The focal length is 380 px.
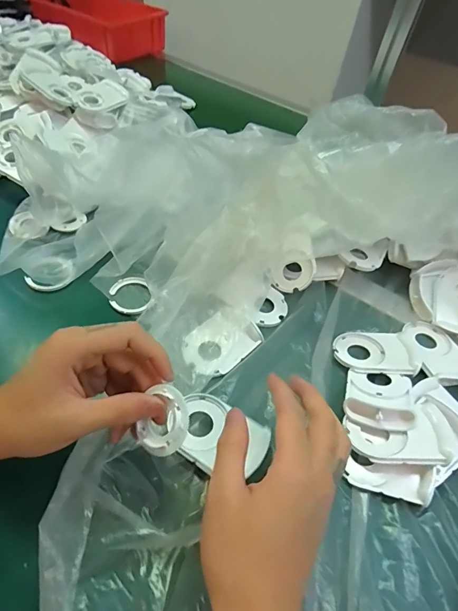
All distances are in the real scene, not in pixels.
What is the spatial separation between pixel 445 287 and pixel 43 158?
0.466 m

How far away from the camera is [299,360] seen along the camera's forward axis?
0.396 meters

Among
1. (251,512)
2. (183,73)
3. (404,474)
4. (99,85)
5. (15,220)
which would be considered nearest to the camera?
(251,512)

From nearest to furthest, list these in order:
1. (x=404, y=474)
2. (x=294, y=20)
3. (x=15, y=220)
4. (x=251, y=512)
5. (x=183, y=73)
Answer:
(x=251, y=512) → (x=404, y=474) → (x=15, y=220) → (x=183, y=73) → (x=294, y=20)

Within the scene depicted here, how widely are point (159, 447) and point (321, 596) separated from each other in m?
0.146

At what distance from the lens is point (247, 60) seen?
4.937ft

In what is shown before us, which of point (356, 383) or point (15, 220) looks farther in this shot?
point (15, 220)

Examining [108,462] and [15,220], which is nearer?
[108,462]

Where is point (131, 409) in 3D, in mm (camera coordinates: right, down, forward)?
(-62, 66, 241)

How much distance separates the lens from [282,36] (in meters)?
1.432

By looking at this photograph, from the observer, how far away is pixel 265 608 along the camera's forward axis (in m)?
0.196

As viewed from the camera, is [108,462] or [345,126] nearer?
[108,462]

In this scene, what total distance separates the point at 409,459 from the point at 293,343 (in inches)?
5.86

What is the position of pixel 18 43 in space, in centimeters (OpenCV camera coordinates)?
(-36.9, -45.9, 66.8)

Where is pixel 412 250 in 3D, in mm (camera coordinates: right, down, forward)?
(229, -68, 475)

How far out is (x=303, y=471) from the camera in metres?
0.221

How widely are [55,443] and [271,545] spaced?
0.141m

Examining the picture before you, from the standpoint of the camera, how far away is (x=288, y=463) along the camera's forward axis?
0.732 feet

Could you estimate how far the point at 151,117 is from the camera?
1.925ft

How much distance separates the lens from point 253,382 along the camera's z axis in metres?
0.364

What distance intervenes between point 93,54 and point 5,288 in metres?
0.542

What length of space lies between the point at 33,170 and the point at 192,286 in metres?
0.199

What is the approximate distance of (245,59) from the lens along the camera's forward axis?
1.513 m
